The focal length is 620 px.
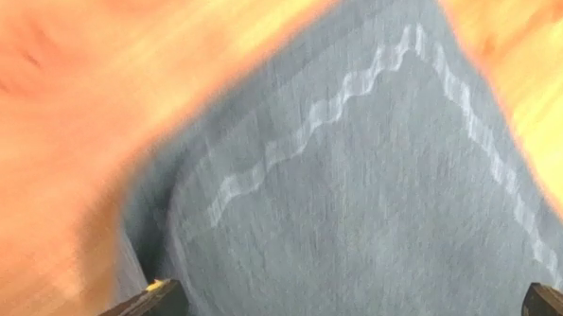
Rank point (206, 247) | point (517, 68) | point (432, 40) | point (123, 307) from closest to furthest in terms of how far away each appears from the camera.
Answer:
1. point (123, 307)
2. point (206, 247)
3. point (432, 40)
4. point (517, 68)

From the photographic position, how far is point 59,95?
20.5 cm

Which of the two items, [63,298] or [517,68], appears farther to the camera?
[517,68]

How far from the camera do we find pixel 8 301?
190 mm

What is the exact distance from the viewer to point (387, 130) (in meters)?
0.26

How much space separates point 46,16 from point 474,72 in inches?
7.04

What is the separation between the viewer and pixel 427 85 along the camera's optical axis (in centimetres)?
26.9

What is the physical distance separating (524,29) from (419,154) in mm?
95

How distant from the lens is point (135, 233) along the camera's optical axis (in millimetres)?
208

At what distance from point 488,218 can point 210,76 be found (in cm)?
14.1

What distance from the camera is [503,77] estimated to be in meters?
0.29

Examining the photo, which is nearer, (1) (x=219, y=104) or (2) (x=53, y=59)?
(2) (x=53, y=59)

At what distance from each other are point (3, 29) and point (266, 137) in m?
0.09

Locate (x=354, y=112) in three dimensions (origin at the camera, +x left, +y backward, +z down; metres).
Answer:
(-0.030, -0.251, -0.018)

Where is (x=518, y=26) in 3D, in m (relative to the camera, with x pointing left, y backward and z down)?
(-0.117, -0.299, -0.065)

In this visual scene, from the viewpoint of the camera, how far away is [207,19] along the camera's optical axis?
229 mm

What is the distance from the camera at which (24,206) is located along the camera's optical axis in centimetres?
19.6

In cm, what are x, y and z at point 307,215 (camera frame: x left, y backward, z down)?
(-1.1, -23.6, 2.2)

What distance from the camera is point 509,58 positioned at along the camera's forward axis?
0.963 ft

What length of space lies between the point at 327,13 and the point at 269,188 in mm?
75

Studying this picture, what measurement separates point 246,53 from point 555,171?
0.17 metres

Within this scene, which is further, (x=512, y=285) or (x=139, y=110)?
(x=512, y=285)

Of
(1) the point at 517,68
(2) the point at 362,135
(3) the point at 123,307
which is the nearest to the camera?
(3) the point at 123,307
